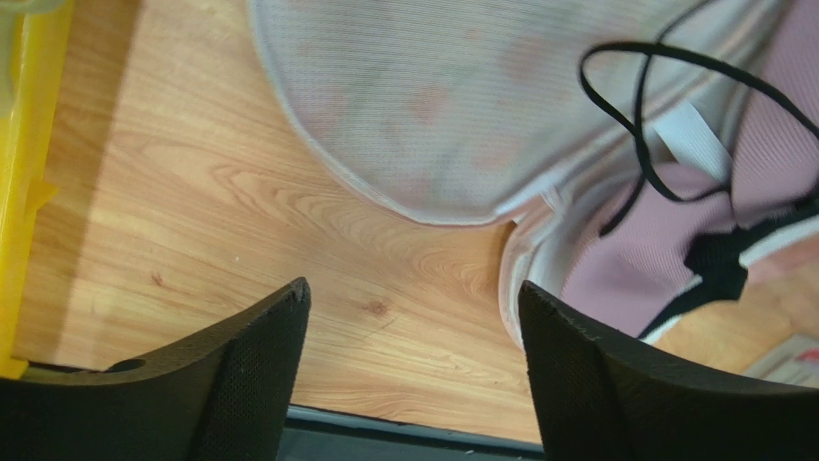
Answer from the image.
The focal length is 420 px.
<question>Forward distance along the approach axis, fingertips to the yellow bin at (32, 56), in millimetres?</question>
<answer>Approximately 29 mm</answer>
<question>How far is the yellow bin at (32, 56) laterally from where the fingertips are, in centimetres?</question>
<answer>11 cm left</answer>
